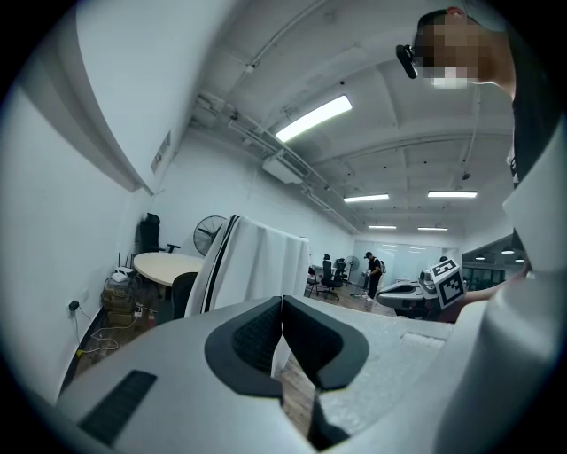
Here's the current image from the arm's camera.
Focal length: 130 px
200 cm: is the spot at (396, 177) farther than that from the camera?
yes
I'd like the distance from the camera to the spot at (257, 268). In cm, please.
I'd estimate 32.9 cm.
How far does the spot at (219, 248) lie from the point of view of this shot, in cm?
About 33.3 cm.
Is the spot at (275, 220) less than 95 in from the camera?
no
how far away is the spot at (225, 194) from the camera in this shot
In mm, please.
Somewhere near 2686 mm.
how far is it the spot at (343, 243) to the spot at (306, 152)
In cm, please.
Best guess: 515.8 cm.
